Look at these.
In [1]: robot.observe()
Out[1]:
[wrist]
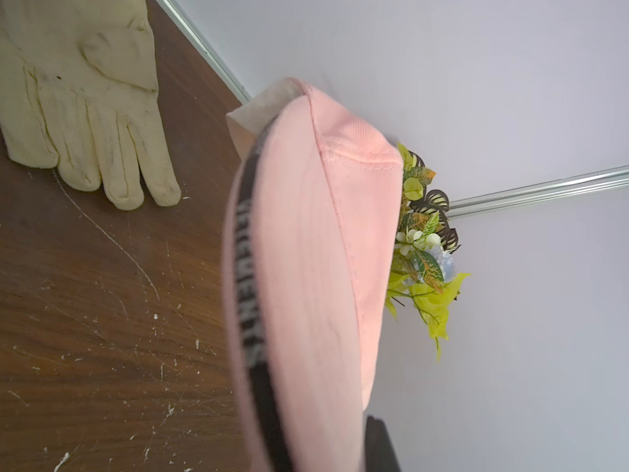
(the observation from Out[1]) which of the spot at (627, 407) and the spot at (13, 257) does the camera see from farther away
The spot at (627, 407).
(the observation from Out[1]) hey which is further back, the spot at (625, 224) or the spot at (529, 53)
The spot at (625, 224).
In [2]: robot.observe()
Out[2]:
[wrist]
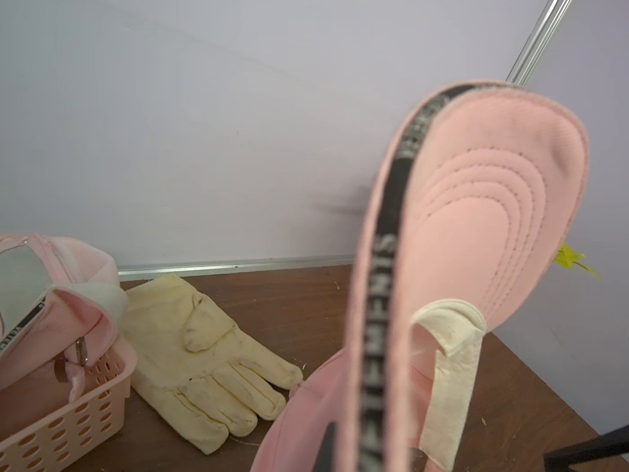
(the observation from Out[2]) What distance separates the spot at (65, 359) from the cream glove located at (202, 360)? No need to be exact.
~125 mm.
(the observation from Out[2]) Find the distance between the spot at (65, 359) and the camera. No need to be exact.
~267 mm.
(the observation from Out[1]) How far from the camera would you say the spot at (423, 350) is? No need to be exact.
~603 mm.
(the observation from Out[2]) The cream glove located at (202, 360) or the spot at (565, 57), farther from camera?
The spot at (565, 57).
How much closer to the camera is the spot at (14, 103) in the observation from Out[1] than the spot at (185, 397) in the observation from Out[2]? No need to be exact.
62 mm.
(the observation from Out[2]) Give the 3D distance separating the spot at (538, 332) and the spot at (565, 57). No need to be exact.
~485 mm.
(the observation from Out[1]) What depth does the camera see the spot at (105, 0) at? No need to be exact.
~331 mm.
